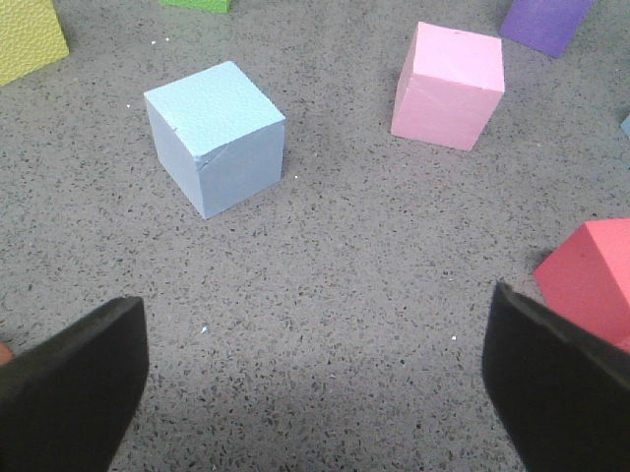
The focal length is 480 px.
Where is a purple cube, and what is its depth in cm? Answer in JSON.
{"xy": [543, 25], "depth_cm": 43.5}
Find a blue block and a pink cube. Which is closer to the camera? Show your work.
Blue block: pixel (218, 130), depth ~ 27.1 cm
Pink cube: pixel (451, 86), depth ~ 32.3 cm
Comparison: 27.1 < 32.3
Closer to the camera: blue block
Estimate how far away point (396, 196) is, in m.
0.34
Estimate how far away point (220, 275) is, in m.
0.29
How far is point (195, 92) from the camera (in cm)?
28.5
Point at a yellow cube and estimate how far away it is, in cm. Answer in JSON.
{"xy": [31, 36], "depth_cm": 34.6}
